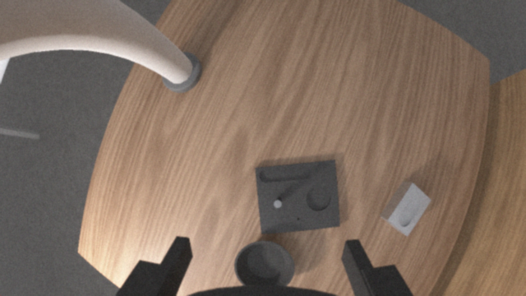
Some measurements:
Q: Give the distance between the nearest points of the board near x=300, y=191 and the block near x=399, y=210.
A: ~8.4 centimetres
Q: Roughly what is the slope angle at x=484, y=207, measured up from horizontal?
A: ~90°
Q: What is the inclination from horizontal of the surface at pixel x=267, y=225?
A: ~0°
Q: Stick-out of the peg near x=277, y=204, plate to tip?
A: ~4.4 centimetres
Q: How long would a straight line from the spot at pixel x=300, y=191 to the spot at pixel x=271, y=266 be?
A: ~15.9 centimetres
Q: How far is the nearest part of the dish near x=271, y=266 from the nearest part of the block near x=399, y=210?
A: ~18.3 centimetres
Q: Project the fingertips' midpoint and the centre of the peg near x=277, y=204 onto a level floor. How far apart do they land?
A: ~1.1 centimetres
